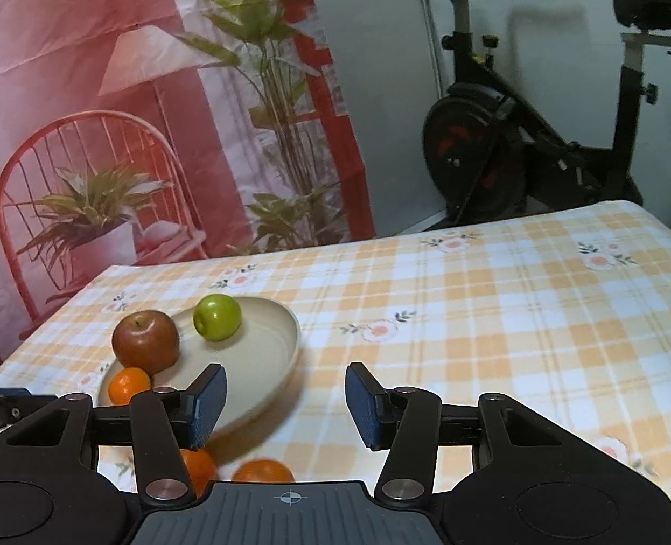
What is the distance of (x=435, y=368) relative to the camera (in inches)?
11.48

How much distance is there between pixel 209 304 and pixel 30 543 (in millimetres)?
344

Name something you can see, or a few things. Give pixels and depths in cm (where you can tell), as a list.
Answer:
- green apple (218,316): 36.3 cm
- orange (129,384)
- red apple (146,340): 33.0 cm
- beige plate (271,332): 36.9 cm

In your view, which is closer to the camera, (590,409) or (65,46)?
(590,409)

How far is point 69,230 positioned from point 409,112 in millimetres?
1306

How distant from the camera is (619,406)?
20.6cm

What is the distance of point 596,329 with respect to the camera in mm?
270

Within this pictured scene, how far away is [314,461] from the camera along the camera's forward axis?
24.2 centimetres

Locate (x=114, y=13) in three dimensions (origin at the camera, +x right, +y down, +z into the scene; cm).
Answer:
(-42.4, -53.2, 59.5)

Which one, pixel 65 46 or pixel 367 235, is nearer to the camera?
pixel 65 46

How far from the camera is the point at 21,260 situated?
59.6cm

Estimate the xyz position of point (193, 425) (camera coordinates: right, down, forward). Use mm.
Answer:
(-36, 40, 94)

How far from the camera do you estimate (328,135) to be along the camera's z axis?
1.015m

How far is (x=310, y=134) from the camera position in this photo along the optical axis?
981mm

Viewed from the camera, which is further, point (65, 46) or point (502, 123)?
point (502, 123)

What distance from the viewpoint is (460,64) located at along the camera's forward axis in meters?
1.141

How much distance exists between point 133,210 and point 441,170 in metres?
1.110

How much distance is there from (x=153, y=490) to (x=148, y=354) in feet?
1.024
